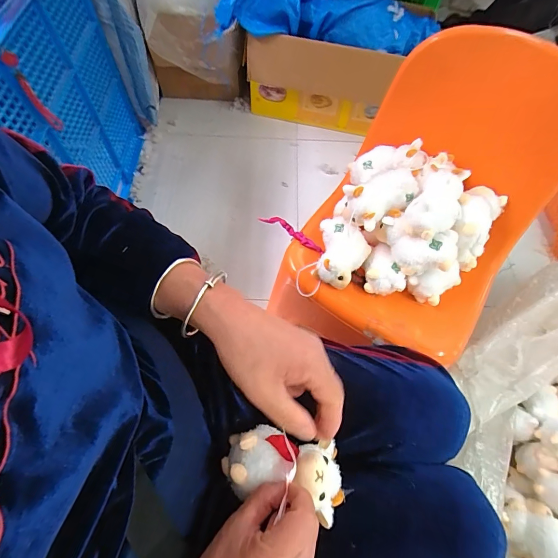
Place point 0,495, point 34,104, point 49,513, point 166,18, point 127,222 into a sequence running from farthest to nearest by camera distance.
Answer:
point 166,18, point 34,104, point 127,222, point 49,513, point 0,495

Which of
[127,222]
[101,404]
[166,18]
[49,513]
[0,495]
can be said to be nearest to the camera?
[0,495]

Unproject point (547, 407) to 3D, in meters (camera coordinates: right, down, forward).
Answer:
(0.504, 0.239, 0.672)

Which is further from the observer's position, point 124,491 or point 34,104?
point 34,104

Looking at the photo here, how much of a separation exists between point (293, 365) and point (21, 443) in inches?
6.80

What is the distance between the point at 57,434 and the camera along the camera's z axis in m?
0.22

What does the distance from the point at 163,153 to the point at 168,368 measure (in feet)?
3.05

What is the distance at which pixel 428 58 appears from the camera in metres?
0.52

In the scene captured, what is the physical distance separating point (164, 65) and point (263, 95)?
31.7 cm

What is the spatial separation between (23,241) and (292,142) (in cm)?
106.3

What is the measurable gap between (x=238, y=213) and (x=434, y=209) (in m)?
0.67

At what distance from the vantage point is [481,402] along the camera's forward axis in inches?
23.98

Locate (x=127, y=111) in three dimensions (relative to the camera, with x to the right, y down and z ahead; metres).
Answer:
(-0.439, -0.486, 0.996)

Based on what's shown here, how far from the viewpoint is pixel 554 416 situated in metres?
0.67

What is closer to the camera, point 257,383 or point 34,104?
point 257,383

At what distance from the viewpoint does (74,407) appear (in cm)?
23.7

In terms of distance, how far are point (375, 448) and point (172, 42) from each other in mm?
1151

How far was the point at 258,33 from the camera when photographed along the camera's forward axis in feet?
3.09

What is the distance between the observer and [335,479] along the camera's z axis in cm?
35.0

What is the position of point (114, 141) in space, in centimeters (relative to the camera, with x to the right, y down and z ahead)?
(-44.2, -37.3, 93.1)

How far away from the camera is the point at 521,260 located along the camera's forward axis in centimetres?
100.7

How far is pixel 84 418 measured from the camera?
0.24m

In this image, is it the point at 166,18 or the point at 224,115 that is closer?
the point at 166,18
